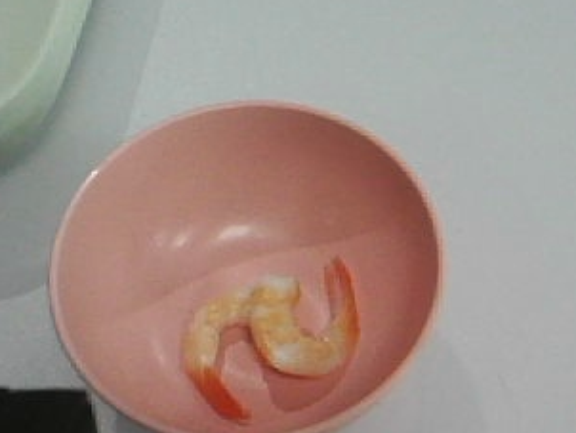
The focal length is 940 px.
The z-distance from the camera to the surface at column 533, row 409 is 35.3 centimeters.
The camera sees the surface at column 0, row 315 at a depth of 38.1 centimeters.
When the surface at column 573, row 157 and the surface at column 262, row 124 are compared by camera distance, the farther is the surface at column 573, row 157.
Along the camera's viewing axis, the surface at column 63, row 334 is 30.6 centimeters out.
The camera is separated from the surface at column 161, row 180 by 35.7 centimeters.
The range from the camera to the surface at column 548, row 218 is 39.8 centimeters.
